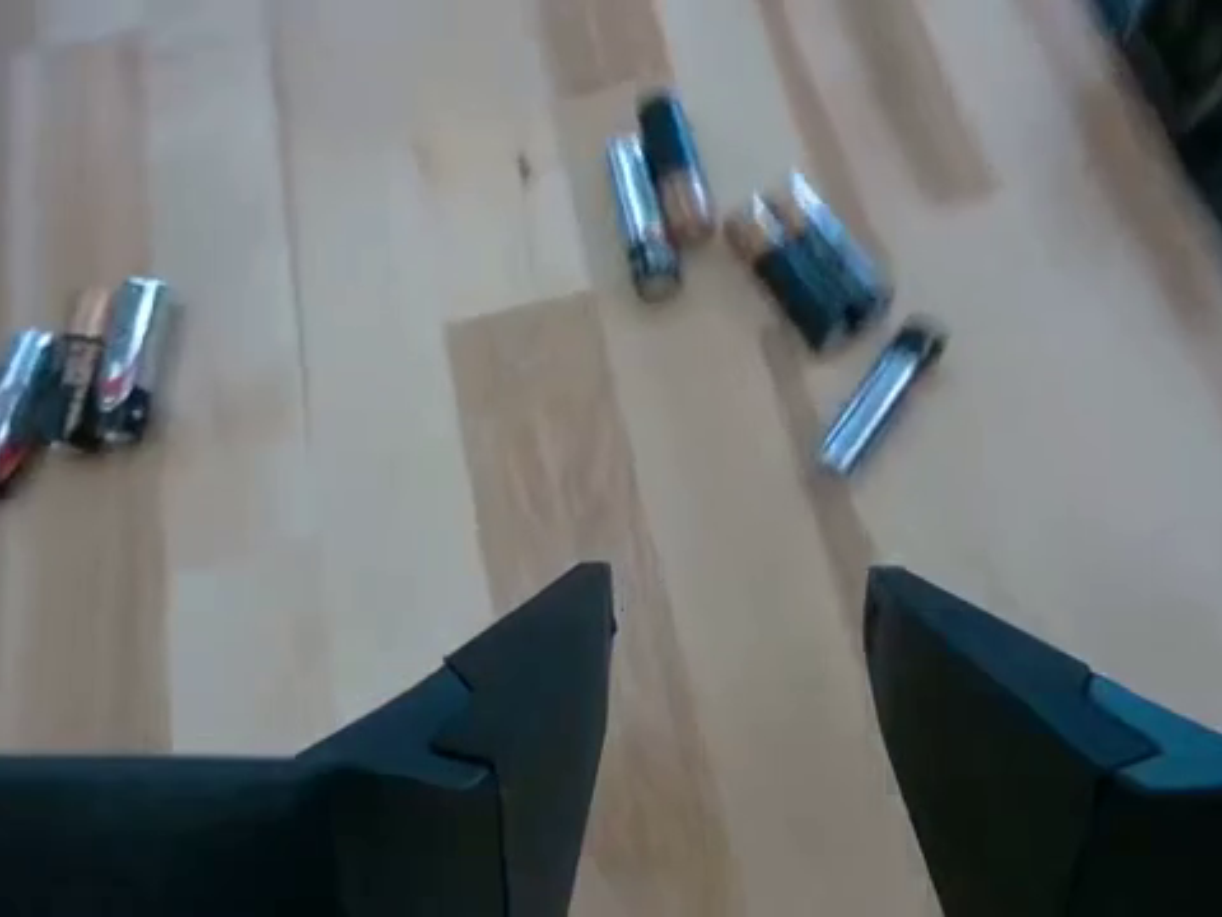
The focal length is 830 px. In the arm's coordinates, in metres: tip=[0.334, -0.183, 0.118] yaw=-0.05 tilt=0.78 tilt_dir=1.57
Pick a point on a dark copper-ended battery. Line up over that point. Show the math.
Dark copper-ended battery: at (665, 128)
Where the gripper would land: (732, 724)
Gap right in the picture: about -0.015 m
Gap up in the picture: about 0.172 m
Picture right, in the arm's axes = (cos(yaw), sin(yaw)) = (cos(-0.05), sin(-0.05)) = (0.999, -0.050)
Picture up, in the arm's axes = (-sin(yaw), cos(yaw)) = (0.050, 0.999)
Move = gap right * picture right + gap up * picture up = -0.015 * (0.999, -0.050) + 0.172 * (0.050, 0.999) = (-0.006, 0.173) m
Goal = tip + move = (0.334, -0.183) + (-0.006, 0.173) = (0.328, -0.010) m
Length of the move = sqrt((-0.006)^2 + 0.173^2) = 0.173 m
Already lined up (within 0.02 m)? 0.173 >= 0.02, so no
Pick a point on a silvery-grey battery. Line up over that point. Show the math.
Silvery-grey battery: at (912, 347)
Where the gripper would land: (732, 724)
Gap right in the picture: about 0.054 m
Gap up in the picture: about 0.100 m
Picture right, in the arm's axes = (cos(yaw), sin(yaw)) = (cos(-0.05), sin(-0.05)) = (0.999, -0.050)
Picture up, in the arm's axes = (-sin(yaw), cos(yaw)) = (0.050, 0.999)
Move = gap right * picture right + gap up * picture up = 0.054 * (0.999, -0.050) + 0.100 * (0.050, 0.999) = (0.059, 0.097) m
Goal = tip + move = (0.334, -0.183) + (0.059, 0.097) = (0.393, -0.086) m
Length of the move = sqrt(0.059^2 + 0.097^2) = 0.114 m
Already lined up (within 0.02 m)? 0.114 >= 0.02, so no
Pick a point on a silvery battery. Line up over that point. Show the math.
Silvery battery: at (143, 309)
Where the gripper would land: (732, 724)
Gap right in the picture: about -0.168 m
Gap up in the picture: about 0.115 m
Picture right, in the arm's axes = (cos(yaw), sin(yaw)) = (cos(-0.05), sin(-0.05)) = (0.999, -0.050)
Picture up, in the arm's axes = (-sin(yaw), cos(yaw)) = (0.050, 0.999)
Move = gap right * picture right + gap up * picture up = -0.168 * (0.999, -0.050) + 0.115 * (0.050, 0.999) = (-0.162, 0.123) m
Goal = tip + move = (0.334, -0.183) + (-0.162, 0.123) = (0.172, -0.060) m
Length of the move = sqrt((-0.162)^2 + 0.123^2) = 0.203 m
Already lined up (within 0.02 m)? 0.203 >= 0.02, so no
